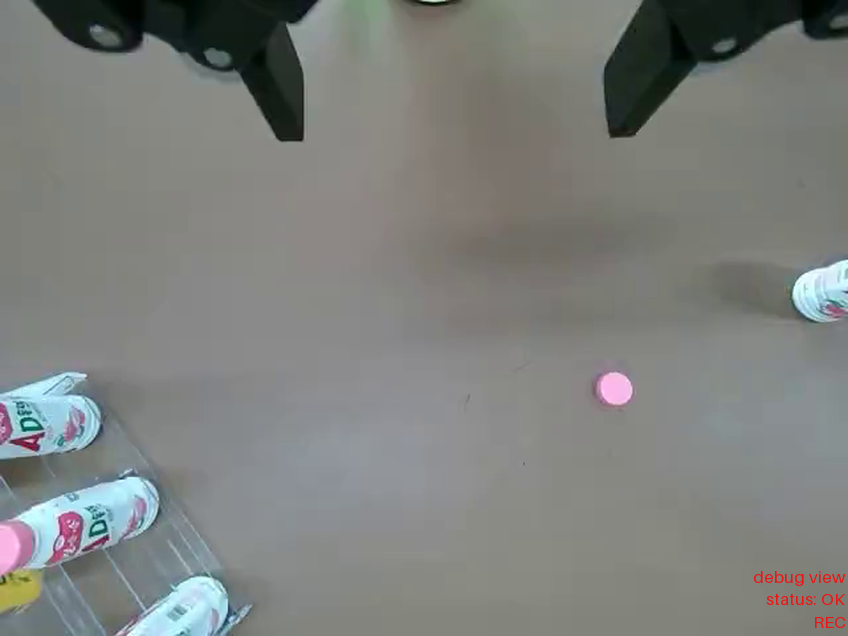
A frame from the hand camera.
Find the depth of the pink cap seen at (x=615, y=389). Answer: Approx. 609 mm.
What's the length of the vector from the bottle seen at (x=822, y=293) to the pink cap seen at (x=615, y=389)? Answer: Approx. 260 mm.
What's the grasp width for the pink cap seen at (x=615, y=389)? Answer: Approx. 45 mm.
